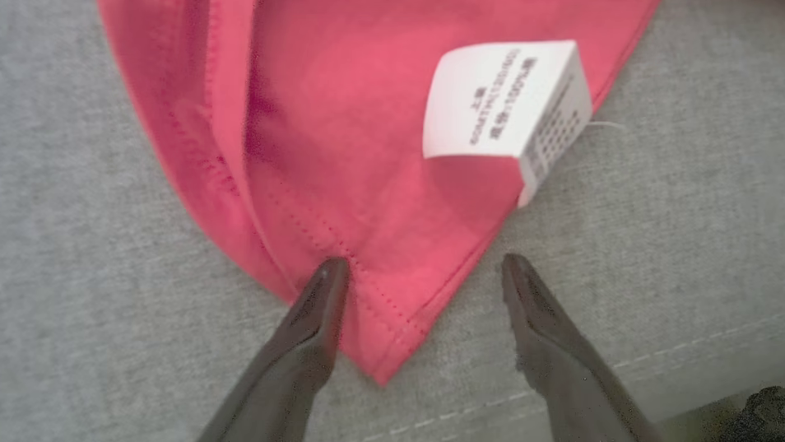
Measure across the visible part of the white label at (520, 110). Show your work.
Physical size ≈ 3.5 cm
Edges: (437, 67), (575, 139)
Size in pixels = √((575 - 437)² + (139 - 67)²) = 156 px
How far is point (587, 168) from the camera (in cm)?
10.9
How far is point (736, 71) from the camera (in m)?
0.12
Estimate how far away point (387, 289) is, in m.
0.10
